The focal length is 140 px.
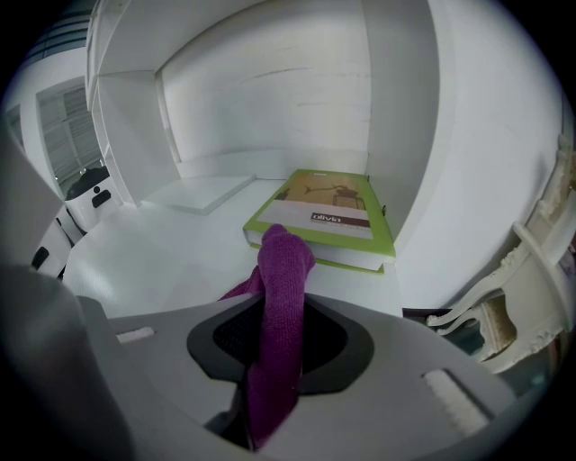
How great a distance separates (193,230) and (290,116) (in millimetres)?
322

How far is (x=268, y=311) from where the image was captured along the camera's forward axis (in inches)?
2.86

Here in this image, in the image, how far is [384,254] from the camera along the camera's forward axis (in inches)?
4.31

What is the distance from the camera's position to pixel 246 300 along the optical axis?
3.45 inches

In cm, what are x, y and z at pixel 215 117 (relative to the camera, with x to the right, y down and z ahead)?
(-21.2, -32.8, 31.6)

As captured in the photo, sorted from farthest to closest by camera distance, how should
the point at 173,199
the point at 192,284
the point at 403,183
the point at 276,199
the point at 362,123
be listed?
1. the point at 173,199
2. the point at 362,123
3. the point at 276,199
4. the point at 192,284
5. the point at 403,183

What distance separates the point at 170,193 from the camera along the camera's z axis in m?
0.351

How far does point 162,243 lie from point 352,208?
0.994 feet

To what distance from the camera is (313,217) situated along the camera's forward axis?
15.7 centimetres

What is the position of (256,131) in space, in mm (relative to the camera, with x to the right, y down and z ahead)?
(-78, -254, 315)

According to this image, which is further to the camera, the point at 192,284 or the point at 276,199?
the point at 276,199

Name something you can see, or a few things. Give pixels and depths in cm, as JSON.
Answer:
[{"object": "tabletop", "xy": [162, 257], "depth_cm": 16.0}, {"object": "green book", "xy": [327, 219], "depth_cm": 15.2}, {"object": "cloth", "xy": [277, 325], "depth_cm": 6.8}]

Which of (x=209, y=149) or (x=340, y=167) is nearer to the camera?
(x=340, y=167)

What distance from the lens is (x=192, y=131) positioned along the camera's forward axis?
364mm

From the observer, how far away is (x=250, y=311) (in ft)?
0.254

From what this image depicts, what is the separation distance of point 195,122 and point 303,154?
0.392m

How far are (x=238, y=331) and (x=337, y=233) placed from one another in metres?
0.119

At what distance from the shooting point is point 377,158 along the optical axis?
0.188 metres
